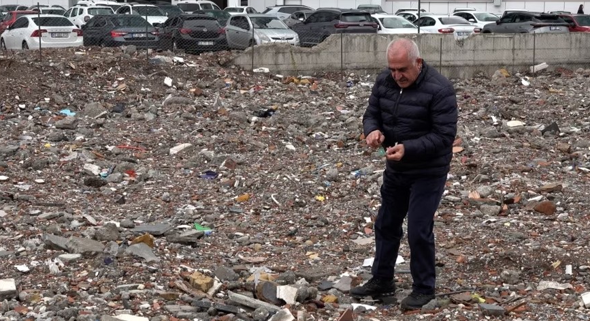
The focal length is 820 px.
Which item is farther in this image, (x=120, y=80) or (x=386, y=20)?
(x=386, y=20)

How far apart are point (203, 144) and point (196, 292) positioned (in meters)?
5.79

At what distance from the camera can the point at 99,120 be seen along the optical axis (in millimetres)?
13146

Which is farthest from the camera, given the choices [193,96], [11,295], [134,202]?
[193,96]

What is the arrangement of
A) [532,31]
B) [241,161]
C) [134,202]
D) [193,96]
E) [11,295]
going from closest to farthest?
[11,295], [134,202], [241,161], [193,96], [532,31]

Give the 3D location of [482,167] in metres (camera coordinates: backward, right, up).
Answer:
(-10.19, 2.33, -0.08)

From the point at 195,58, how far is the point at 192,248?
11526 mm

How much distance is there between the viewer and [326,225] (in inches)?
324

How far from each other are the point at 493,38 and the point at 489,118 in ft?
19.1

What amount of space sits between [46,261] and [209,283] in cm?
141

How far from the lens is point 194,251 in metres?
7.27

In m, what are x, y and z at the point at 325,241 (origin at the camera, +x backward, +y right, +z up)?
(-7.75, 0.29, -0.76)

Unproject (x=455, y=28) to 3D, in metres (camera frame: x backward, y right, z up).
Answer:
(-29.45, 5.77, 4.72)

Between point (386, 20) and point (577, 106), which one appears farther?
point (386, 20)

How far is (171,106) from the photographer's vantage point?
14252 mm

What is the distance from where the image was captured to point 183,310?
5654 mm

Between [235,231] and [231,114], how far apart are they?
5.73 m

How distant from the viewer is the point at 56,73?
1558cm

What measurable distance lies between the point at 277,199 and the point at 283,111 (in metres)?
5.44

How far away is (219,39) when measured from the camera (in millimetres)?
21175

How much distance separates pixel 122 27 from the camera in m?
22.0

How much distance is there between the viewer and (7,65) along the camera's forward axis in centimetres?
1554

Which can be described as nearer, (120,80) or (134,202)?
(134,202)
